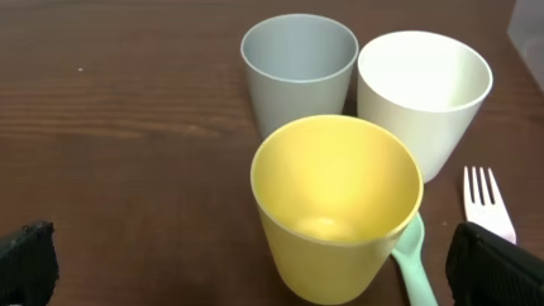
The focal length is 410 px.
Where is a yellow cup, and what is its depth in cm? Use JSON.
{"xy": [337, 180], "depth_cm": 23.8}
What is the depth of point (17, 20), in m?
0.488
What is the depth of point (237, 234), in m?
0.259
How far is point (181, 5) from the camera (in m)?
0.490
